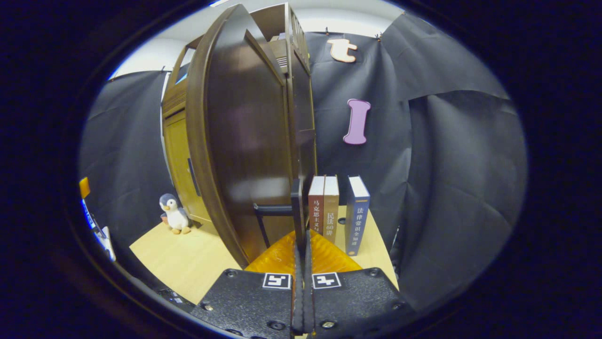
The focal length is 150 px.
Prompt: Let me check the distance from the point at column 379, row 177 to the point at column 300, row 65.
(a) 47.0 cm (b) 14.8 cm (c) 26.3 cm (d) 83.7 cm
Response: d

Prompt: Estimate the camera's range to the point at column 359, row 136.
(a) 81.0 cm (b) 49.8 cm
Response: a

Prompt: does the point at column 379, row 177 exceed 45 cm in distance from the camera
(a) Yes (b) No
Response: a

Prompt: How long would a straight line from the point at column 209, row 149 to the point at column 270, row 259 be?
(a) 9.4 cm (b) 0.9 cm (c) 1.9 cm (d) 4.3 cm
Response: a

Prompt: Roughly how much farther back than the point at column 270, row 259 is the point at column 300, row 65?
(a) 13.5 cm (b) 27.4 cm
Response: b

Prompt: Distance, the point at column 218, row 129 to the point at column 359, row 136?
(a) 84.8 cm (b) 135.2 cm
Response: a

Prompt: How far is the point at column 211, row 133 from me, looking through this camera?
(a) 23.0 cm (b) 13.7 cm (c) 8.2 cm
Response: c

